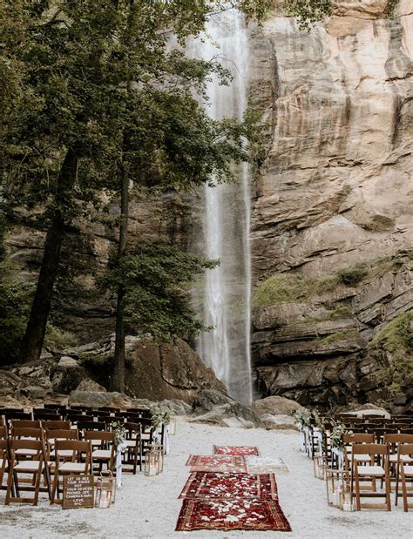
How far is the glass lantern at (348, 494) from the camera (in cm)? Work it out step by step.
Edge pixels: (347, 480), (348, 512)
Actual size ≈ 37.6 cm
Size in the image = sqrt((348 - 347)^2 + (512 - 480)^2) = 32 px
Focal length ≈ 580 px
Depth = focal length * actual size / size in the image = 580 * 37.6 / 32 = 681.5 cm
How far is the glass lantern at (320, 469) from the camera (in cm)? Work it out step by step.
Edge pixels: (320, 456), (320, 479)
Actual size ≈ 38.4 cm
Size in the image = 479 - 456 = 23 px
Depth = focal length * actual size / size in the image = 580 * 38.4 / 23 = 968.3 cm
